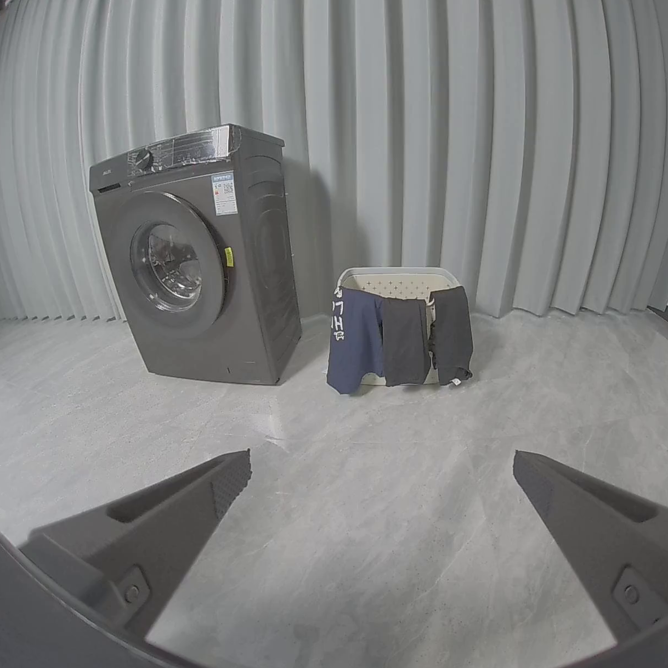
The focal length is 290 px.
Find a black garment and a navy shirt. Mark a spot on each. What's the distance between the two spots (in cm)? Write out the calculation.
Black garment: pixel (405, 345), depth ≈ 82.1 cm
Navy shirt: pixel (357, 310), depth ≈ 81.1 cm
Offset across the image ≈ 16.9 cm
Depth offset = 82.1 - 81.1 = 1.0 cm
Straight-line distance = sqrt(offset across the image^2 + depth offset^2) = sqrt(16.9^2 + 1.0^2) = 16.9 cm
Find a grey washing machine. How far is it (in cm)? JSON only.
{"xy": [193, 207], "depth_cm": 69.7}
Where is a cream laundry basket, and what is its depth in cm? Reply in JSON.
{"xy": [405, 283], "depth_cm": 106.8}
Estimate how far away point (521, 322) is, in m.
1.387
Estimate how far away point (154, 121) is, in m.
1.031
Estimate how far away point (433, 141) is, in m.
1.062
